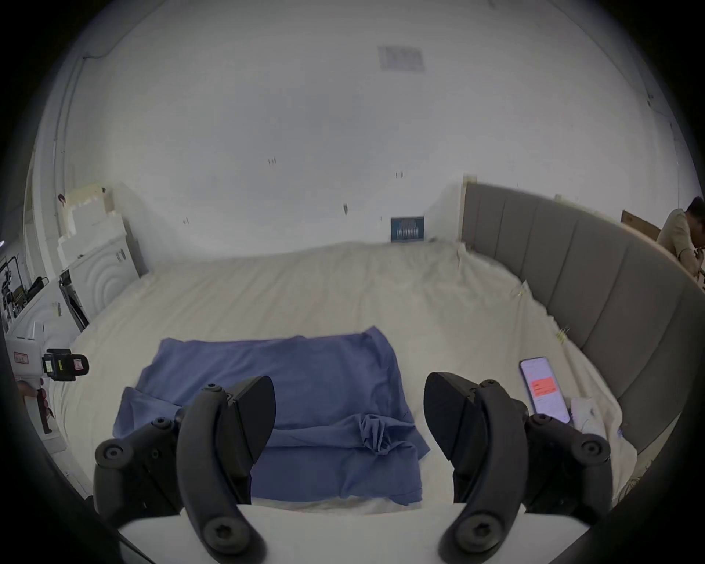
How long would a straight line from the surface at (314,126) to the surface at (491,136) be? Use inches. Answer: 35.9 in
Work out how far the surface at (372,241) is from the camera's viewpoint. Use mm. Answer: 1062 mm
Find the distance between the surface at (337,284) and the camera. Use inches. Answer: 26.3 in
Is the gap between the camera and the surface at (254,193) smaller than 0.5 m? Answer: no
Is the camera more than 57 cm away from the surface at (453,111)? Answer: yes
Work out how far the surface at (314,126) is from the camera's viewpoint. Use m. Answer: 0.784 m
